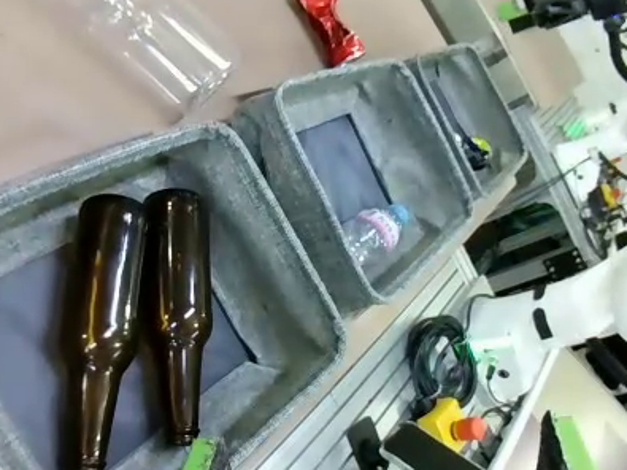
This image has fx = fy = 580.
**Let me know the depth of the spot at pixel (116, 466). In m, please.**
0.37m

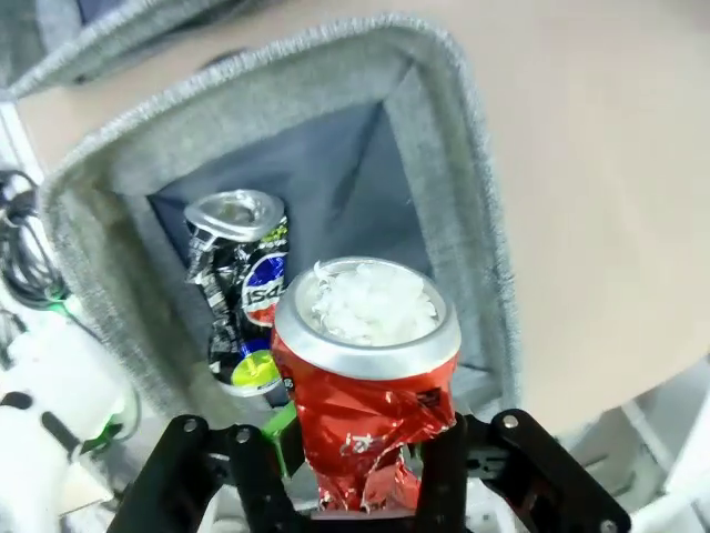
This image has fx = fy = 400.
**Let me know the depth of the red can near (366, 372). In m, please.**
0.08m

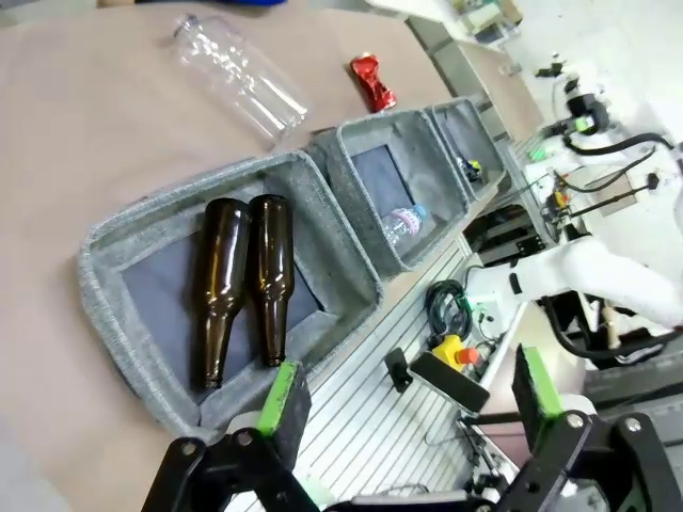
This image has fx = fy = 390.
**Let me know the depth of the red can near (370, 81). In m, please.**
0.70m

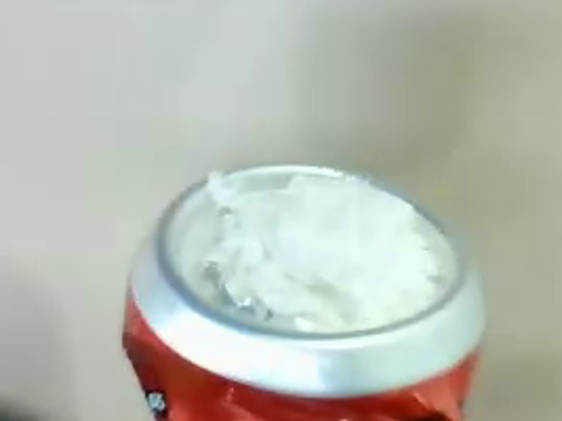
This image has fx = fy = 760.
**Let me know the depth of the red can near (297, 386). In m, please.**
0.10m

